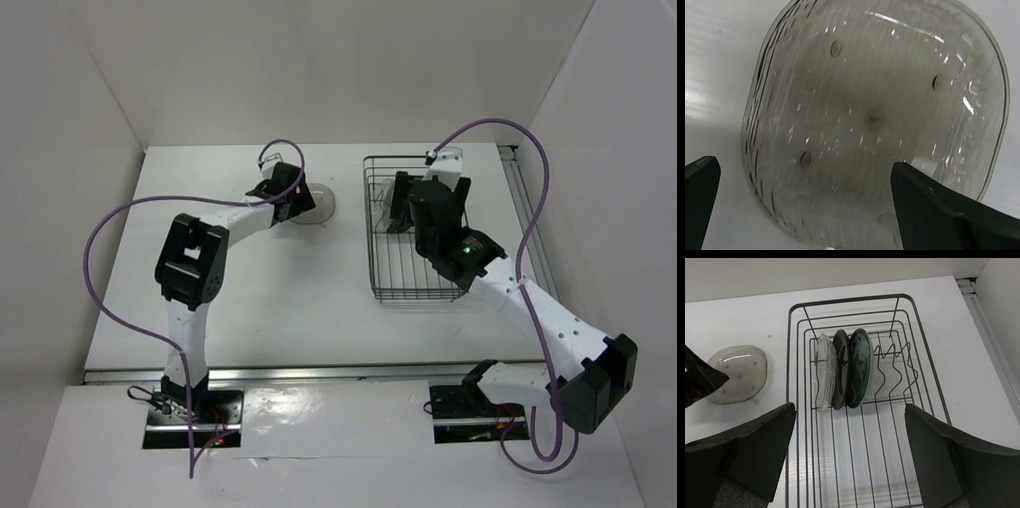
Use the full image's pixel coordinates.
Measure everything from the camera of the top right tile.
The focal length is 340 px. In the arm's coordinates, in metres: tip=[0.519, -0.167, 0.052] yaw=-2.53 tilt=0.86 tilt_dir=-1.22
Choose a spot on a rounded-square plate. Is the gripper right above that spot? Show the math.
Rounded-square plate: pixel (876, 109)
Going straight down, the gripper lands at: (788, 156)
Offset right in the picture ≈ 0.051 m
Offset up in the picture ≈ 0.025 m
Picture right, in the arm's axes = (cos(yaw), sin(yaw)) = (cos(-2.53), sin(-2.53)) = (-0.819, -0.574)
Picture up, in the arm's axes = (-sin(yaw), cos(yaw)) = (0.574, -0.819)
Move = offset right × picture right + offset up × picture up = 0.051 × (-0.819, -0.574) + 0.025 × (0.574, -0.819) = (-0.027, -0.050) m
Goal = tip + move = (0.519, -0.167) + (-0.027, -0.050) = (0.492, -0.217) m
Length of the move = √((-0.027)² + (-0.050)²) = 0.057 m
Lined up (within 0.02 m)? 0.057 ≥ 0.02, so no
